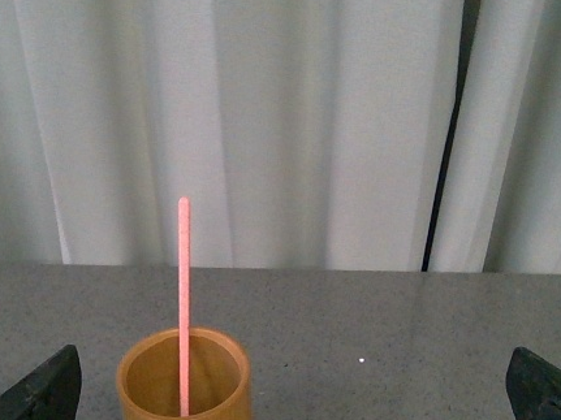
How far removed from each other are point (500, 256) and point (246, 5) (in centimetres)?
44.3

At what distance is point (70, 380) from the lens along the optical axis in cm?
9.1

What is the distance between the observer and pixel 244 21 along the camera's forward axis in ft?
1.686

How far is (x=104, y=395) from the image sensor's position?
449 millimetres

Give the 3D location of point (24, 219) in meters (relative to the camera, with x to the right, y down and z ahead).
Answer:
(-0.336, 0.011, 0.655)

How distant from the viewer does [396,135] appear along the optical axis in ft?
1.872

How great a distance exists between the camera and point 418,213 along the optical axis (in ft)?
2.028

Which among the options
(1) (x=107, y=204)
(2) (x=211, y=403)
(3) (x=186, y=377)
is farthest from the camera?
(1) (x=107, y=204)

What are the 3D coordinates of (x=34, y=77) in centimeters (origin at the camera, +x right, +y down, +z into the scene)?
(-25.5, -13.8, 52.6)

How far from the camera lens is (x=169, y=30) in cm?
51.6

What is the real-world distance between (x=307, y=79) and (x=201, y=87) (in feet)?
0.374

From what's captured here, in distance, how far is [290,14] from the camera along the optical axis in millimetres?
528

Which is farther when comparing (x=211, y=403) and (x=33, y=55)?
(x=33, y=55)

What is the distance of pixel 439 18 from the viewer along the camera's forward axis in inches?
20.31

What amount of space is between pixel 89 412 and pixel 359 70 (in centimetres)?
41.7

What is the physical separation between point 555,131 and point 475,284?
0.190 meters

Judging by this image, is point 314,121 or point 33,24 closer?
point 33,24

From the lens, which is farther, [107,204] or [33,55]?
[107,204]

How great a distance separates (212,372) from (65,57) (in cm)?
36.4

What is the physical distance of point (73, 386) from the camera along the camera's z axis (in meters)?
0.091

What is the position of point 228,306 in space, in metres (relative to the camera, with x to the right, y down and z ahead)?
(-0.059, 0.109, 0.577)

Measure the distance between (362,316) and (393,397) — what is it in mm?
118

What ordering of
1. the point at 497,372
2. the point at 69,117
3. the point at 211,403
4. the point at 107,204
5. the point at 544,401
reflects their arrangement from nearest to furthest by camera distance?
the point at 544,401 < the point at 211,403 < the point at 497,372 < the point at 69,117 < the point at 107,204
